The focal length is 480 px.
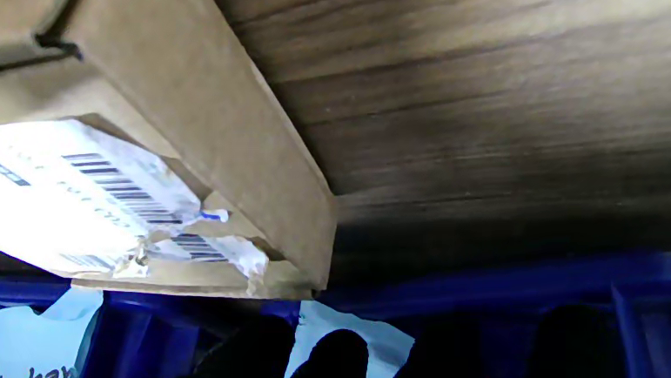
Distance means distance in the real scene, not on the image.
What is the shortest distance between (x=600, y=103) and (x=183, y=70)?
90 mm

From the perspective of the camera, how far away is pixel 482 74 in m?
0.10

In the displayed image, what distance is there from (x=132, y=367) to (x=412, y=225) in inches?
6.43

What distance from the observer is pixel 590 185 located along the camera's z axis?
13.9 cm

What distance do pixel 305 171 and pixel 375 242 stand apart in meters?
0.07

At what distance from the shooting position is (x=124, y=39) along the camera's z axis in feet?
0.19

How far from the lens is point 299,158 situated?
0.12 meters

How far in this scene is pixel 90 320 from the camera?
239 millimetres

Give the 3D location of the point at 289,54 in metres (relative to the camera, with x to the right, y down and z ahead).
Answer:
(-0.010, -0.029, 0.100)

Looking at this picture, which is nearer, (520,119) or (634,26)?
(634,26)

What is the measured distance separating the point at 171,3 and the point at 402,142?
75 millimetres

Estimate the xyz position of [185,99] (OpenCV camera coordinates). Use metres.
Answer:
(-0.022, -0.013, 0.069)

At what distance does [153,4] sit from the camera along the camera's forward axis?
6.1cm

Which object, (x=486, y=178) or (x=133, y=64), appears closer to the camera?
(x=133, y=64)

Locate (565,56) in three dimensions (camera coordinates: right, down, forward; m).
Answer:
(0.045, -0.026, 0.096)

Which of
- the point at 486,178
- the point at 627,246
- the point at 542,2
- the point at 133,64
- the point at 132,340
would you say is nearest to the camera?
the point at 133,64

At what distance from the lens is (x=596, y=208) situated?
0.15 m

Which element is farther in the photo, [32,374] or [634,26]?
[32,374]

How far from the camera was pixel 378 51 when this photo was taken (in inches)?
3.87

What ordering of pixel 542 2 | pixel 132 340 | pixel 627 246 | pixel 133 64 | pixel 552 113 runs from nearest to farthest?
pixel 133 64, pixel 542 2, pixel 552 113, pixel 627 246, pixel 132 340

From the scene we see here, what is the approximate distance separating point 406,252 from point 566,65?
0.365ft

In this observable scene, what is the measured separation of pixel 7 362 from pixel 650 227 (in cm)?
31.0

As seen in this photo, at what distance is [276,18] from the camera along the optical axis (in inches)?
3.60
